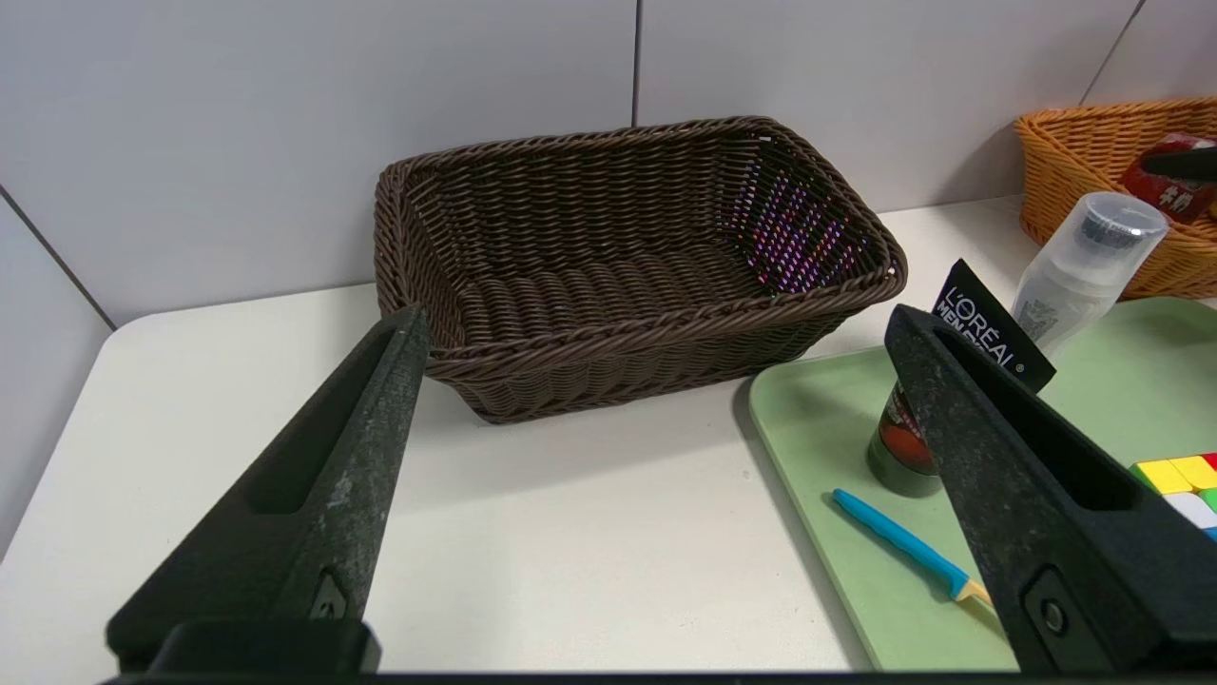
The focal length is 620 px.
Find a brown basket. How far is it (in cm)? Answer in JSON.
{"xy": [631, 263], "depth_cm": 48.6}
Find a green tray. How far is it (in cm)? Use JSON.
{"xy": [1130, 388], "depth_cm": 40.8}
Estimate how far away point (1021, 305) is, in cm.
33.8
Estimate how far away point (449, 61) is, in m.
0.382
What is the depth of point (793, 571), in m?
0.325
